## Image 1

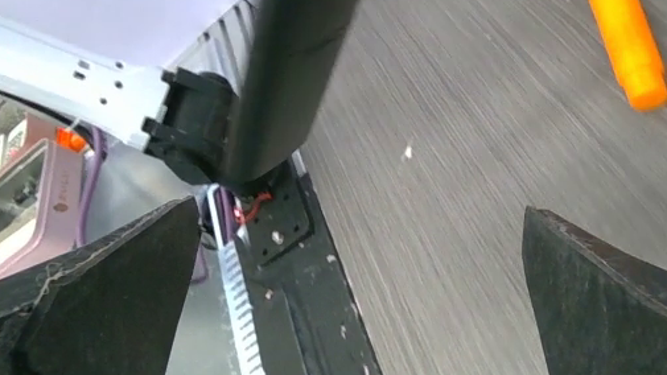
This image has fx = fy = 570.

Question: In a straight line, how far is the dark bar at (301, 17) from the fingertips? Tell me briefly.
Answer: The gap is 52 mm.

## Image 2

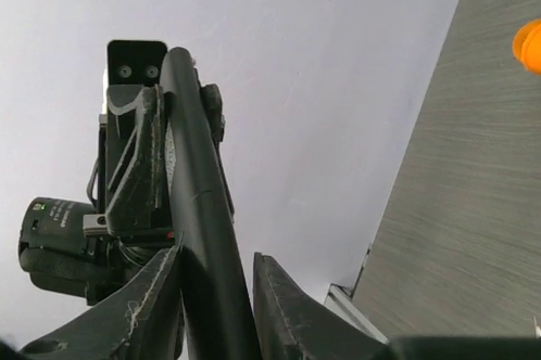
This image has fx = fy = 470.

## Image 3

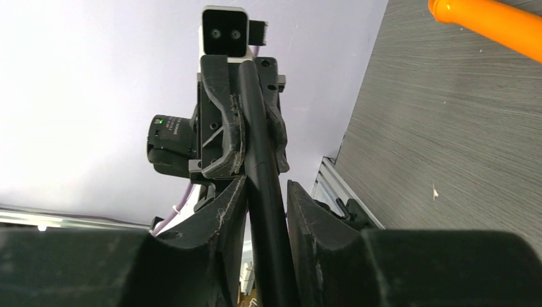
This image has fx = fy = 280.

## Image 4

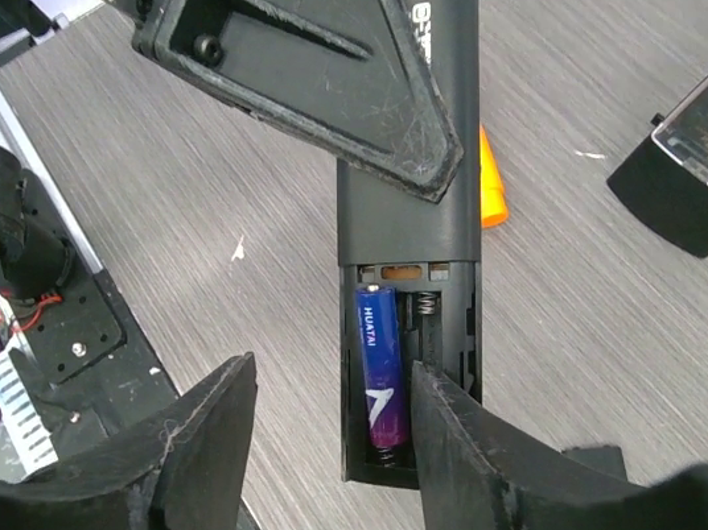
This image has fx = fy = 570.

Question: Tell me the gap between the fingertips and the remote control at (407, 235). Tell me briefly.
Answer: Something like 41 mm.

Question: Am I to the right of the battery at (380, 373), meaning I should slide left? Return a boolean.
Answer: False

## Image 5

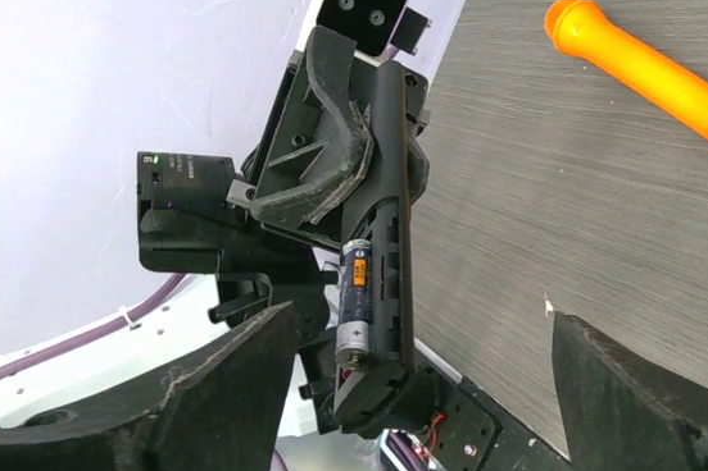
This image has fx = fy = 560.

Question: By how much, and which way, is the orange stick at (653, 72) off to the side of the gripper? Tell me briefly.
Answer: It comes to 171 mm right.

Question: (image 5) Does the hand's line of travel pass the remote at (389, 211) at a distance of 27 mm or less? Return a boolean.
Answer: True

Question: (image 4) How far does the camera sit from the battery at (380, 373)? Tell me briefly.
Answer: I'd estimate 148 mm.

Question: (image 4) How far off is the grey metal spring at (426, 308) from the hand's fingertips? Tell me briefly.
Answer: 30 mm from the fingertips.

